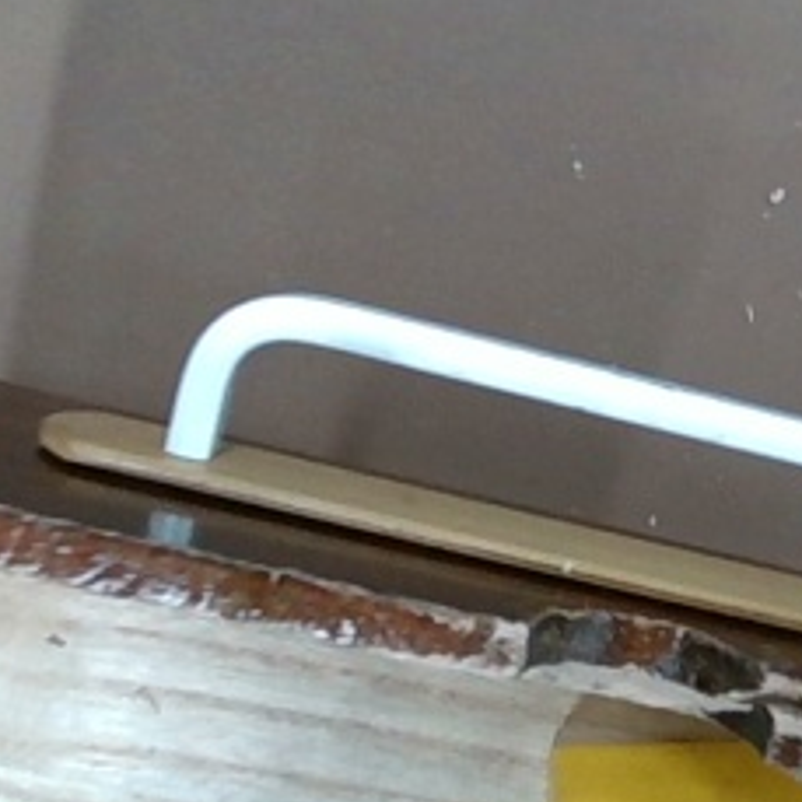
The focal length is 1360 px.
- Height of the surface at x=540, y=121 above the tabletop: 0.0 centimeters
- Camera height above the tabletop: 36.4 centimeters
